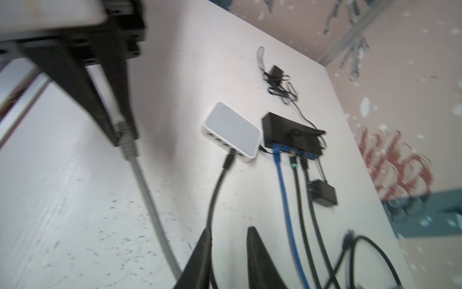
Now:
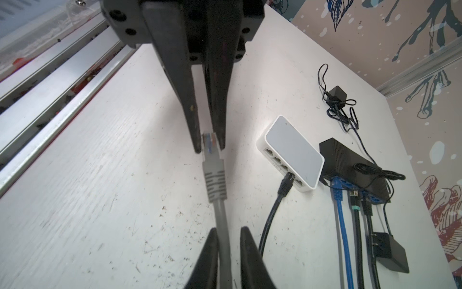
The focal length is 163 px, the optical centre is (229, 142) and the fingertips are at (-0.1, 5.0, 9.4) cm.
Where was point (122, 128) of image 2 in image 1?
[60, 141]
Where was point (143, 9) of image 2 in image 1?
[23, 46]
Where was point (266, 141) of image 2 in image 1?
[205, 126]
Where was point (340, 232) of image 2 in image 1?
[282, 187]
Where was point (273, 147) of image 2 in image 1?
[213, 130]
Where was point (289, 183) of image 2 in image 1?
[231, 157]
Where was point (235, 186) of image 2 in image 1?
[182, 169]
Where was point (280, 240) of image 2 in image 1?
[228, 205]
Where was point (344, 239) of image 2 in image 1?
[284, 192]
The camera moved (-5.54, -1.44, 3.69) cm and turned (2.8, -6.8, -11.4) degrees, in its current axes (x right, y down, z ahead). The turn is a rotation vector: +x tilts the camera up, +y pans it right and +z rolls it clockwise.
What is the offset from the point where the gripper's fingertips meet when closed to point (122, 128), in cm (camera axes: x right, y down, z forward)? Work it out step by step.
In image 1: (60, 141)
Lens distortion: small
Without the rotation = (60, 141) rotated by (-2.8, 6.8, 11.4) degrees = (99, 121)
Parallax in x = 99 - 122 = -23 px
Pixels from centre = 99 - 229 = -130 px
Depth = (focal length × move right - pixels from centre × move ahead) / parallax = (163 × (-5.54) - (-130) × 3.69) / (-23) = (-903.02 - (-479.7)) / (-23) = -423.32 / (-23) = 18.4 cm
Right of the camera ≈ -12.2 cm
Down from the camera ≈ -1.4 cm
Offset = (right, down, depth) - fingertips = (-12.2, -1.4, 18.4) - (-0.1, 5.0, 9.4) = (-12.1, -6.4, 9.0) cm
Would closing now pinch that exact spot? no
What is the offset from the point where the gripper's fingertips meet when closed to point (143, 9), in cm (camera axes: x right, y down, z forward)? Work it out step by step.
In image 1: (23, 46)
Lens distortion: small
Without the rotation = (23, 46) rotated by (-2.8, 6.8, 11.4) degrees = (90, 36)
Parallax in x = 90 - 143 = -53 px
Pixels from centre = 90 - 229 = -139 px
Depth = (focal length × move right - pixels from centre × move ahead) / parallax = (163 × (-5.54) - (-139) × 3.69) / (-53) = (-903.02 - (-512.91)) / (-53) = -390.11 / (-53) = 7.4 cm
Right of the camera ≈ -4.0 cm
Down from the camera ≈ -5.7 cm
Offset = (right, down, depth) - fingertips = (-4.0, -5.7, 7.4) - (-0.1, 5.0, 9.4) = (-3.9, -10.7, -2.0) cm
Would closing now pinch that exact spot? no
